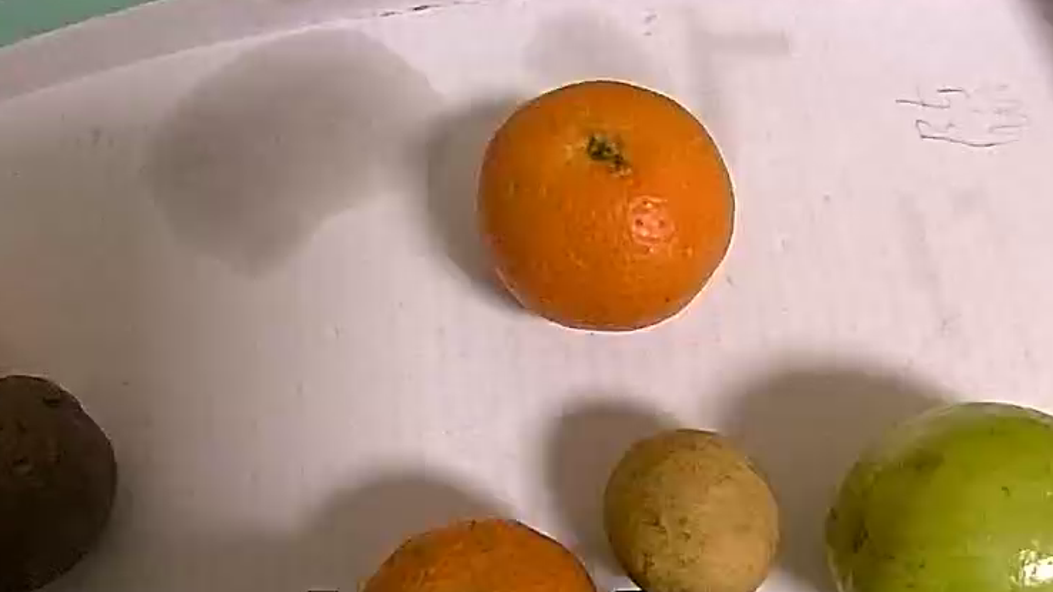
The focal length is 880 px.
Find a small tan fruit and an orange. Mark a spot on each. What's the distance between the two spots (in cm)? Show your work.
Small tan fruit: pixel (688, 504), depth ~ 11.3 cm
Orange: pixel (601, 187), depth ~ 11.6 cm
Offset in the image plane ~ 4.4 cm
Depth offset = 11.6 - 11.3 = 0.3 cm
Straight-line distance = sqrt(offset in the image plane**2 + depth offset**2) = sqrt(4.4**2 + 0.3**2) = 4.4 cm
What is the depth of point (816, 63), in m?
0.150
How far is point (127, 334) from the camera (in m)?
0.156
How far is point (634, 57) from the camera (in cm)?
15.5
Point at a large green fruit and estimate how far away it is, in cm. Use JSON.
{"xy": [982, 535], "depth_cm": 9.5}
